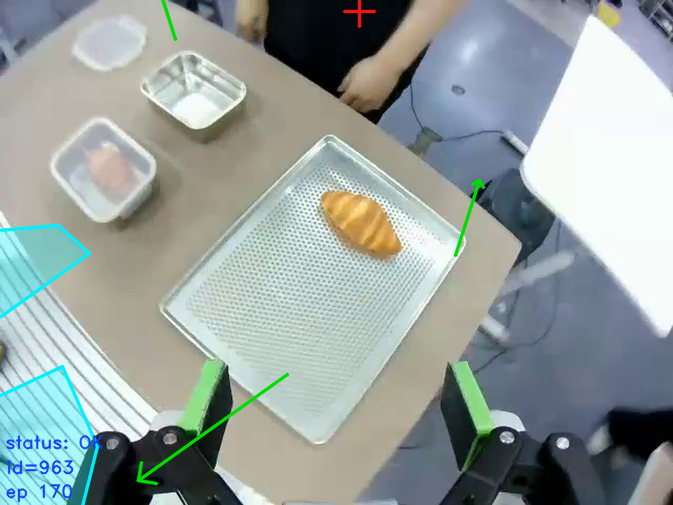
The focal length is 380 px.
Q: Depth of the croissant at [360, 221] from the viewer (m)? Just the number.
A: 0.559
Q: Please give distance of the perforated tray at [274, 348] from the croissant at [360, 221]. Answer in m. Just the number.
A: 0.222
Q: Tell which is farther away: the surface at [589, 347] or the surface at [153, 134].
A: surface at [589, 347]
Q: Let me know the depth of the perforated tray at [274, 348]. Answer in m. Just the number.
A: 0.528
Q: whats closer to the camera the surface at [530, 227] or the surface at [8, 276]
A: surface at [8, 276]
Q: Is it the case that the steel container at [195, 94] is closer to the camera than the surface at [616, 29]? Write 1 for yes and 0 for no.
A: 1
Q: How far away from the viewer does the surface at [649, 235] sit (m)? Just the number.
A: 0.751
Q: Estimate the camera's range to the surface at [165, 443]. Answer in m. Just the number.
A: 0.086
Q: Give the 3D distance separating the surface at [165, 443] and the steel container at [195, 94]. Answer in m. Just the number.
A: 0.699
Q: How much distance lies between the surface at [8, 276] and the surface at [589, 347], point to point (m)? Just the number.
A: 2.266
